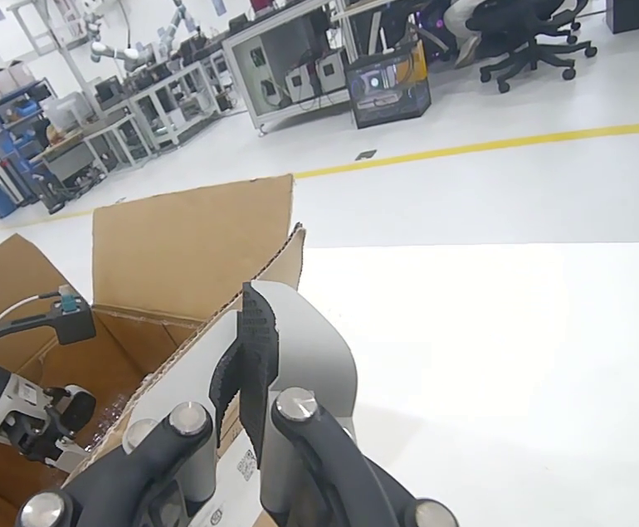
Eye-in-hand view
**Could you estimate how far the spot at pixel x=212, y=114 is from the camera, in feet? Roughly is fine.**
17

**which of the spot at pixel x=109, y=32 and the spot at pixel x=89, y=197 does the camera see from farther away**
spot at pixel x=109, y=32

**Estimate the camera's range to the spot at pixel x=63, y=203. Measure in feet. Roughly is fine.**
16

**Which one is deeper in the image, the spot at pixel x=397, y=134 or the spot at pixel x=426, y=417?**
spot at pixel x=397, y=134

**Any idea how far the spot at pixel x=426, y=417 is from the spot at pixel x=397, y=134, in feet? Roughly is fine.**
9

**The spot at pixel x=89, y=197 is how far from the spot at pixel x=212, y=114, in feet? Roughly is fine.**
6

